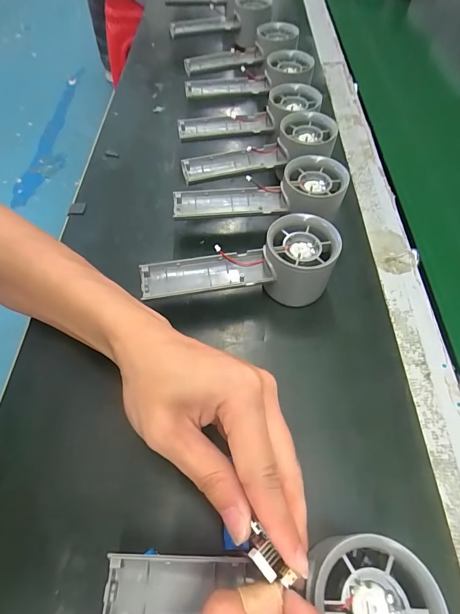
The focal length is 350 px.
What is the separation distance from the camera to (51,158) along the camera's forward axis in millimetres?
1537

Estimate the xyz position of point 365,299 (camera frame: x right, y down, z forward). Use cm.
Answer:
(11.7, -0.6, 30.3)

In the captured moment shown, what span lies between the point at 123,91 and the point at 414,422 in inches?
20.44

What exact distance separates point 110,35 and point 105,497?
1.474 meters

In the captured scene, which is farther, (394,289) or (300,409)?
(394,289)

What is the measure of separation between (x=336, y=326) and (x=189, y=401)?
164mm

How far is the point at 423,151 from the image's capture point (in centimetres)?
136.4

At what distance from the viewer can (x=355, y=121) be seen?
44.6 centimetres

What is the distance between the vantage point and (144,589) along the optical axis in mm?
183

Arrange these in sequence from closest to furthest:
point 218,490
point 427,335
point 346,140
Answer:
point 218,490 < point 427,335 < point 346,140

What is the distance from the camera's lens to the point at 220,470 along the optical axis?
0.172 m

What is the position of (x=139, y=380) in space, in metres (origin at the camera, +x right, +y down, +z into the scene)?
(-0.048, 0.039, 0.187)

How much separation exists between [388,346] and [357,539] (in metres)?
0.156

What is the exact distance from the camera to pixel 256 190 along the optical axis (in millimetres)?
337

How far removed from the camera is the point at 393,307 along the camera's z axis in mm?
304

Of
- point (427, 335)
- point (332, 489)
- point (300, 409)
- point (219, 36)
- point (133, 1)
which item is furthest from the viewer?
point (133, 1)

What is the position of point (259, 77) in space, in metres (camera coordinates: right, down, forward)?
(0.038, -0.290, 0.442)

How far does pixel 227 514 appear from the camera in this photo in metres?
0.165

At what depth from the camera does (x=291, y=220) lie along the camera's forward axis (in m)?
0.286

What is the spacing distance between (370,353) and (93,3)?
1.552 meters

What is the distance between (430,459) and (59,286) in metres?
0.279

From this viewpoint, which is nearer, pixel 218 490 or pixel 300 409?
pixel 218 490

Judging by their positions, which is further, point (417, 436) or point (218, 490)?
point (417, 436)
